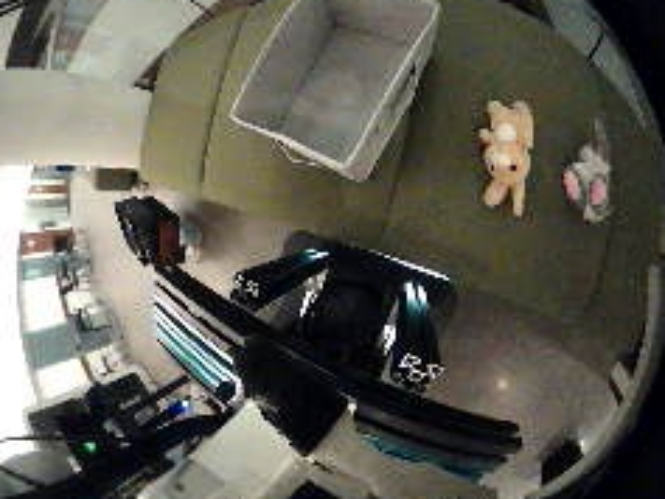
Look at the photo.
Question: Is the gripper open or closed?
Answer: The gripper is open, with its two fingers spread apart.

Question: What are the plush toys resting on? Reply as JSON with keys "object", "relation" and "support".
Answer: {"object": "plush toys", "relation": "on", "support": "olive green cushioned surface"}

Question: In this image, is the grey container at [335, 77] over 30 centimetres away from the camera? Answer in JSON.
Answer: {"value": true}

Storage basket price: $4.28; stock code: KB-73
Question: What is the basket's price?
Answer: The basket's price is $4.28.

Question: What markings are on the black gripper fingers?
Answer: Small white angular markings

